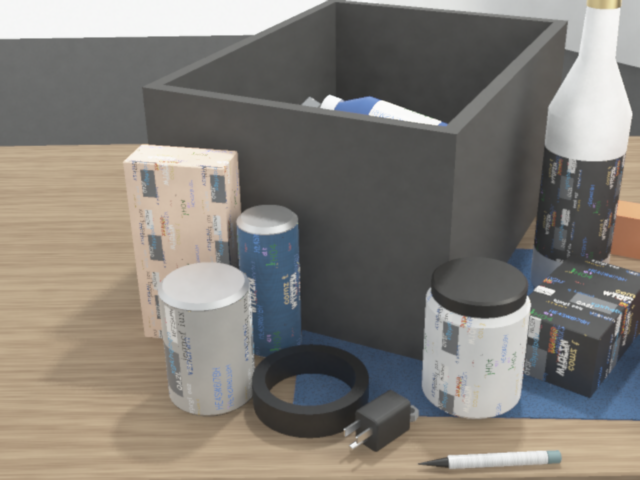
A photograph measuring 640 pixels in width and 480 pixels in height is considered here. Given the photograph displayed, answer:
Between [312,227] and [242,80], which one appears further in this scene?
[242,80]

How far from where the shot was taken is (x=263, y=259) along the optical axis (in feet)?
2.474

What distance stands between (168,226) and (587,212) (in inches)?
15.51

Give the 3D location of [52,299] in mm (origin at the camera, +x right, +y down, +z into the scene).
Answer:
(-274, 61, 909)

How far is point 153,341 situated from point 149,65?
407.9 centimetres

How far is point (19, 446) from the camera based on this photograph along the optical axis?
27.84 inches

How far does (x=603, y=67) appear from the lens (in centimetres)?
80.1

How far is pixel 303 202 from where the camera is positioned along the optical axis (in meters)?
0.785

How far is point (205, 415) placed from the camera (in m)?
0.732

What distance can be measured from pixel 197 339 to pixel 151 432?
9.1cm

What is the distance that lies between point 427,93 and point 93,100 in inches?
132.14

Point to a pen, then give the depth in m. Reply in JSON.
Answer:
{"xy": [496, 459], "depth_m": 0.673}

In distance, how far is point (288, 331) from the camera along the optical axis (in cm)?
79.4

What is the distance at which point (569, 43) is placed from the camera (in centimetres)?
485.2

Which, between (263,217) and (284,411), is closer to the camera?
(284,411)

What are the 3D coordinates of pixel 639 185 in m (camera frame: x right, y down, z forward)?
(0.411, -0.070, 1.141)

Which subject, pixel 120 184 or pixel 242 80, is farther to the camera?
pixel 120 184

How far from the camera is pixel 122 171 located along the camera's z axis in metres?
1.206

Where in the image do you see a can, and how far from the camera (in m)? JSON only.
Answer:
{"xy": [207, 338], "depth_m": 0.697}
